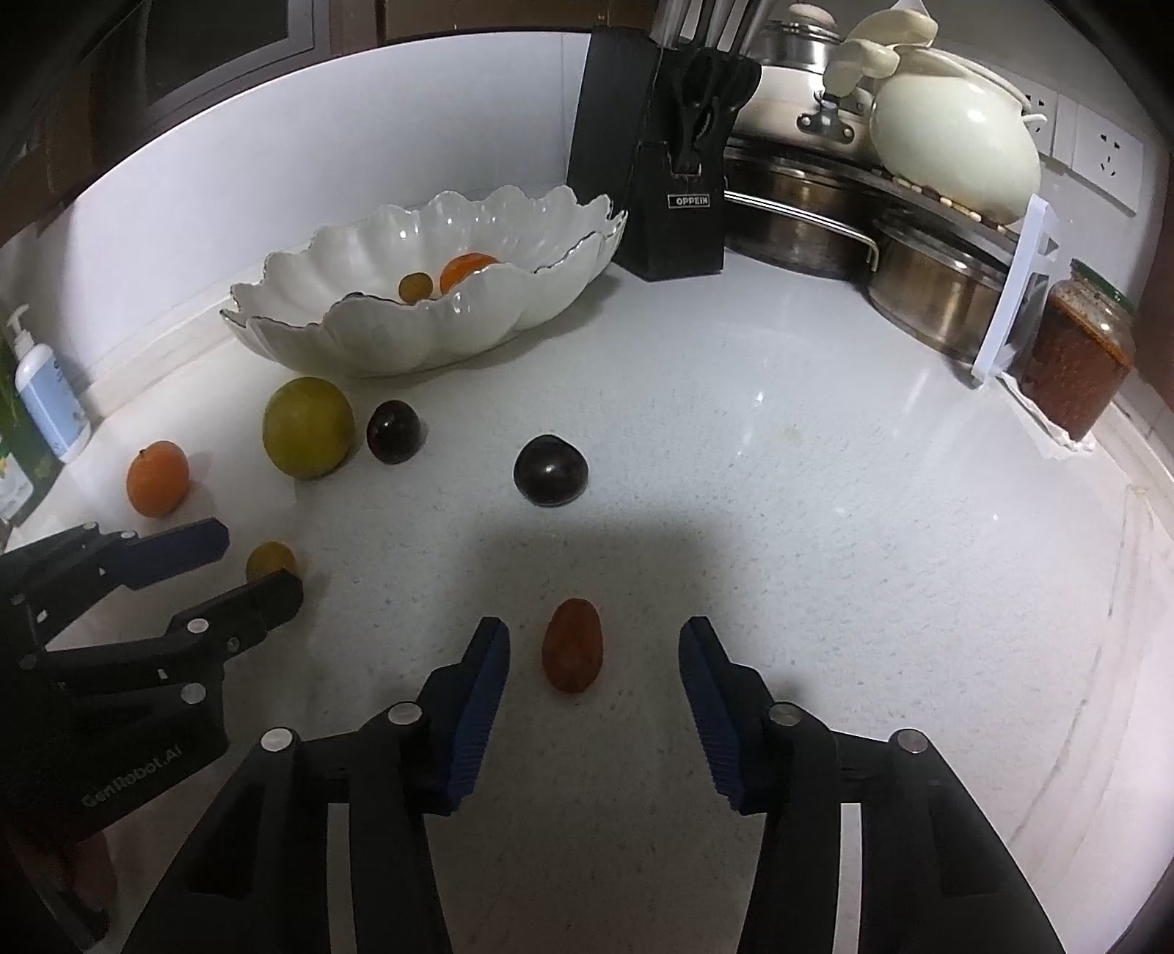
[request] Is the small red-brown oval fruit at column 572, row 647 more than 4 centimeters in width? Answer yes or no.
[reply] No
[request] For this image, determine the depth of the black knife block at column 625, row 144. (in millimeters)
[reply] Its depth is about 263 millimeters.
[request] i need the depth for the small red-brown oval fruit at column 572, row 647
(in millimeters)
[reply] Its depth is about 126 millimeters.
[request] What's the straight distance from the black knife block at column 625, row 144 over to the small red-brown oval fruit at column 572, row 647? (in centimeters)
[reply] About 34.3 centimeters.
